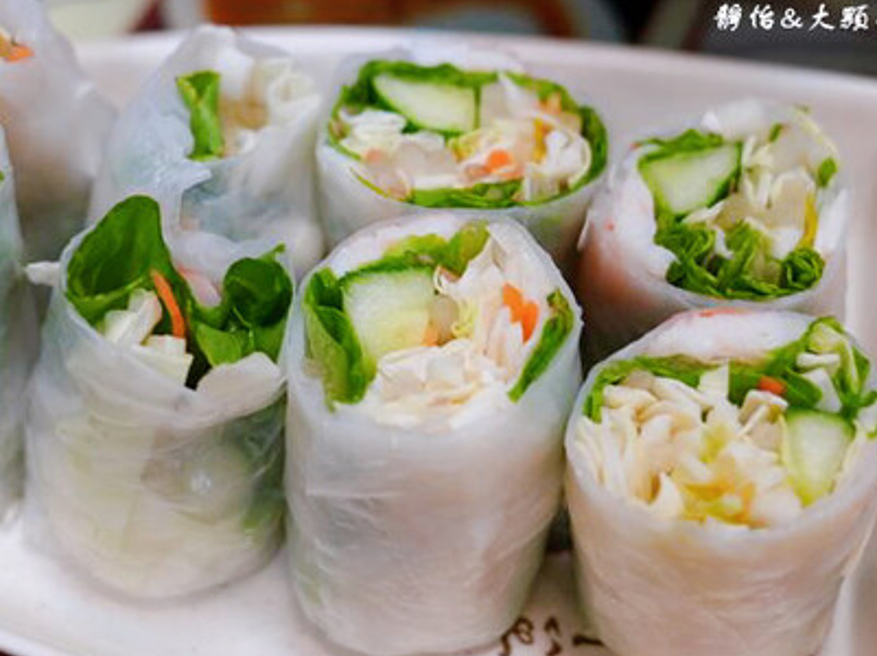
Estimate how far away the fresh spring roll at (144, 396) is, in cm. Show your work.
Endpoints: (151, 196), (133, 600)
Physical span ≈ 5.9 cm
Span in pixels = sqrt((151 - 133)^2 + (600 - 196)^2) = 404 px
Focal length ≈ 2170 px
Depth = focal length * physical span / span in pixels = 2170 * 5.9 / 404 = 31.7 cm
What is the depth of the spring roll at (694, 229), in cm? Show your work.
Endpoints: (579, 237), (846, 236)
Physical span ≈ 4.2 cm
Span in pixels = sqrt((846 - 579)^2 + (237 - 236)^2) = 267 px
Depth = focal length * physical span / span in pixels = 2170 * 4.2 / 267 = 34.1 cm
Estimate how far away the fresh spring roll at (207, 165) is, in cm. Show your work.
Endpoints: (94, 190), (325, 247)
Physical span ≈ 3.8 cm
Span in pixels = sqrt((325 - 94)^2 + (247 - 190)^2) = 238 px
Depth = focal length * physical span / span in pixels = 2170 * 3.8 / 238 = 34.6 cm
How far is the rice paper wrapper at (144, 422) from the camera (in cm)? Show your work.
Endpoints: (156, 201), (139, 600)
Physical span ≈ 5.9 cm
Span in pixels = sqrt((156 - 139)^2 + (600 - 201)^2) = 399 px
Depth = focal length * physical span / span in pixels = 2170 * 5.9 / 399 = 32.1 cm
